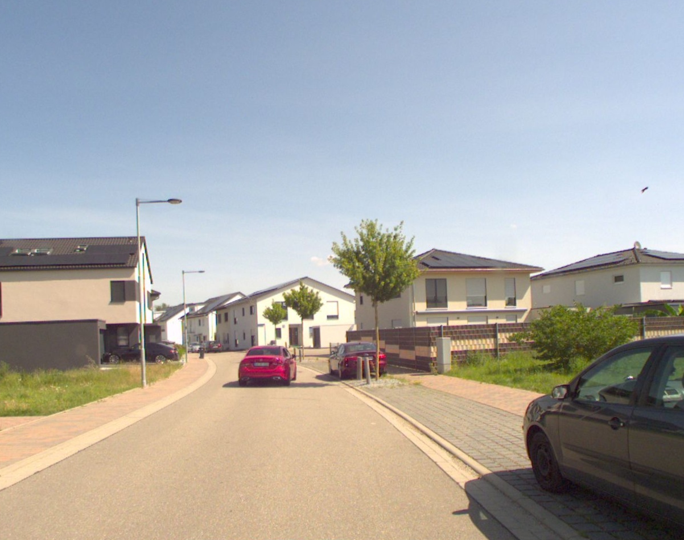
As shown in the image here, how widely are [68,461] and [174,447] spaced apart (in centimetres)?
148

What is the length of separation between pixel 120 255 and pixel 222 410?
27.7 meters

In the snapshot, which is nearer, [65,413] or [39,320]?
[65,413]

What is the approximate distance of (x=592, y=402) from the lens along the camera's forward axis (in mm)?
4729

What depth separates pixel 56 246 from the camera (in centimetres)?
3733

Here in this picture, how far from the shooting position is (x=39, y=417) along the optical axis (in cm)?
1052

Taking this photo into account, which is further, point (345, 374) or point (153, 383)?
point (345, 374)

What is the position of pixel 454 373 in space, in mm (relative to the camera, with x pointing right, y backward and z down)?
(3936, -20167, 3734)

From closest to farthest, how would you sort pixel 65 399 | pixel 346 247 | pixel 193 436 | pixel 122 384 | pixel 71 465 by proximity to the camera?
pixel 71 465, pixel 193 436, pixel 65 399, pixel 122 384, pixel 346 247

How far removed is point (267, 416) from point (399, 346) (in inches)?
645

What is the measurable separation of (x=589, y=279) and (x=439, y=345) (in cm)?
3157

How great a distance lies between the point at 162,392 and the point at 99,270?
2158 centimetres

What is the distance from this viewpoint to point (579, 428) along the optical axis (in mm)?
4638

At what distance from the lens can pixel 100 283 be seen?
34.7 m

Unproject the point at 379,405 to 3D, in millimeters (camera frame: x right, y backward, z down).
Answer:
(829, -13004, 3193)

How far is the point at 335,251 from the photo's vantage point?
1983 centimetres

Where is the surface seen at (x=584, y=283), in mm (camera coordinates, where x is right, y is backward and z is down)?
(19939, -48836, 1337)

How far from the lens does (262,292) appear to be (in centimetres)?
7081

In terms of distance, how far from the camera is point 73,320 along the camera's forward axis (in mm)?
33967

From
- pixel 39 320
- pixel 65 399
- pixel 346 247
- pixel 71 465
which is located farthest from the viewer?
pixel 39 320

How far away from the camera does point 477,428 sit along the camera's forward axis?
899cm

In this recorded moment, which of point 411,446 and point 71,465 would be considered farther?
point 411,446

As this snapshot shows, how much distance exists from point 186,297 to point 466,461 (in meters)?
34.1
